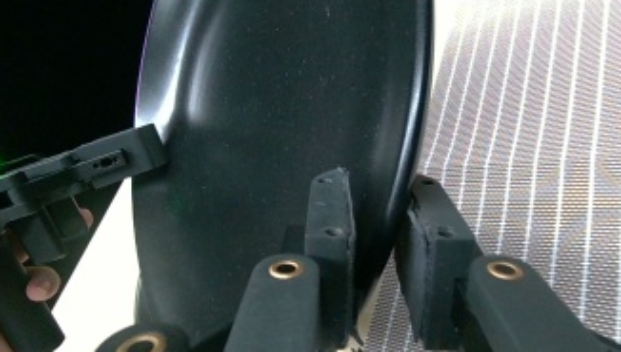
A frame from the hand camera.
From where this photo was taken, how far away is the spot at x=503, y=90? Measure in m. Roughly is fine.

0.24 metres

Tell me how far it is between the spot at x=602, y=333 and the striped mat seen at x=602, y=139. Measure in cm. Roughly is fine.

9 centimetres

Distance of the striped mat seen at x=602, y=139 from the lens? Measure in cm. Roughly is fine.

19 centimetres

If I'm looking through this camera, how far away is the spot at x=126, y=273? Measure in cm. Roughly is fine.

47 centimetres

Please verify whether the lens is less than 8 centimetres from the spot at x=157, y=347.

yes

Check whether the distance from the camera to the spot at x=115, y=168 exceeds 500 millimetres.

no

